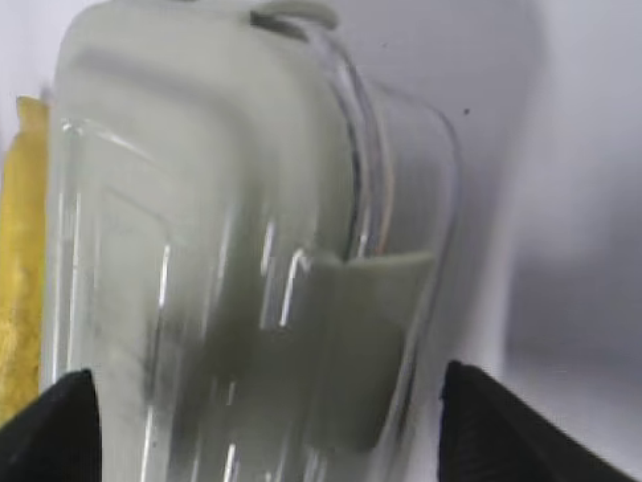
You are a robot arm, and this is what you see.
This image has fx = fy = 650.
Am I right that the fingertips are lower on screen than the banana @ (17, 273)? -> yes
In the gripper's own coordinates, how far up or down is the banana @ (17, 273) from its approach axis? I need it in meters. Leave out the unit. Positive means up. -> -0.038
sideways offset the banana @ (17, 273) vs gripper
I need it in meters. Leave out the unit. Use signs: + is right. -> -0.101
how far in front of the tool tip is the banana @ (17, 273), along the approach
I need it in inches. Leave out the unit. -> 5.8
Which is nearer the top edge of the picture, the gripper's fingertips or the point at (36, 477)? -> the gripper's fingertips
